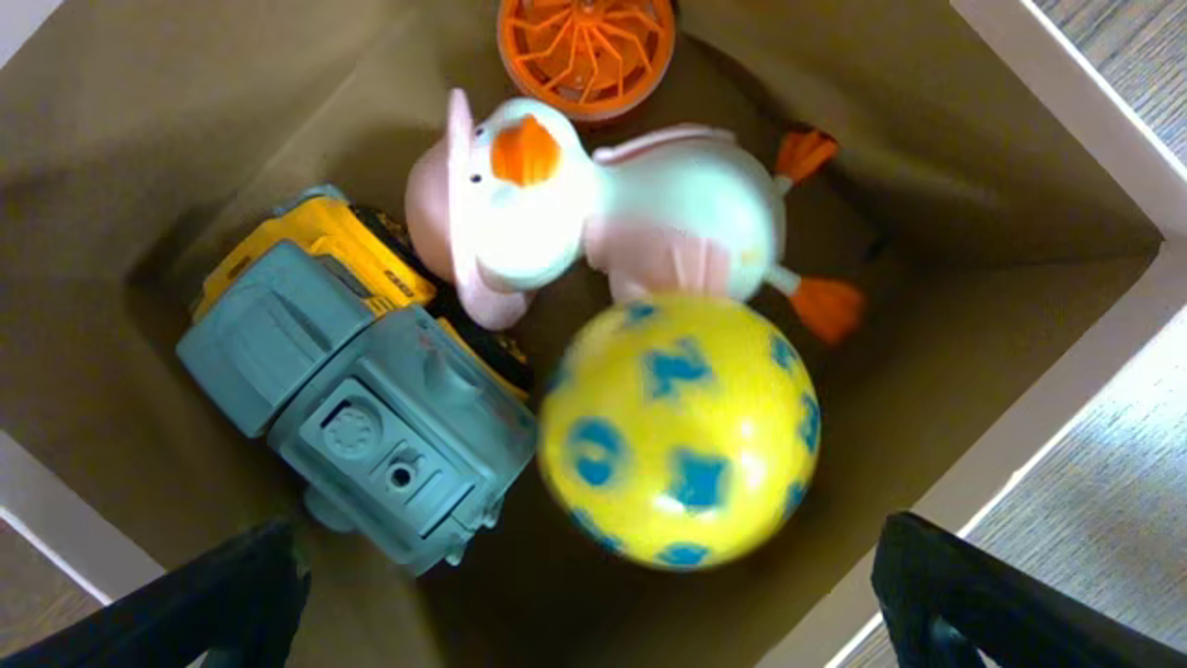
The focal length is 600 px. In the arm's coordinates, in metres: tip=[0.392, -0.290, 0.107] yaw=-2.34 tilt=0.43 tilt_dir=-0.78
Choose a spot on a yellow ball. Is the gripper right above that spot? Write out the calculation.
Yellow ball: at (681, 411)
Spot straight below the gripper: (591, 490)
Gap right in the image ≈ 0.018 m
Gap up in the image ≈ 0.017 m
Image right, in the arm's axes = (cos(yaw), sin(yaw)) = (cos(-2.34), sin(-2.34)) = (-0.696, -0.718)
Image up, in the arm's axes = (-sin(yaw), cos(yaw)) = (0.718, -0.696)
Move = gap right * image right + gap up * image up = 0.018 * (-0.696, -0.718) + 0.017 * (0.718, -0.696) = (0.000, -0.025) m
Target = tip + move = (0.392, -0.290) + (0.000, -0.025) = (0.392, -0.315) m
Distance to move = sqrt(0.000^2 + (-0.025)^2) = 0.025 m
Lined up (within 0.02 m)? 0.025 >= 0.02, so no
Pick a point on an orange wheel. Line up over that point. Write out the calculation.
Orange wheel: at (583, 47)
Spot straight below the gripper: (591, 490)
Gap right in the image ≈ -0.004 m
Gap up in the image ≈ 0.113 m
Image right, in the arm's axes = (cos(yaw), sin(yaw)) = (cos(-2.34), sin(-2.34)) = (-0.696, -0.718)
Image up, in the arm's axes = (-sin(yaw), cos(yaw)) = (0.718, -0.696)
Move = gap right * image right + gap up * image up = -0.004 * (-0.696, -0.718) + 0.113 * (0.718, -0.696) = (0.084, -0.076) m
Target = tip + move = (0.392, -0.290) + (0.084, -0.076) = (0.476, -0.366) m
Distance to move = sqrt(0.084^2 + (-0.076)^2) = 0.113 m
Already lined up (within 0.02 m)? 0.113 >= 0.02, so no
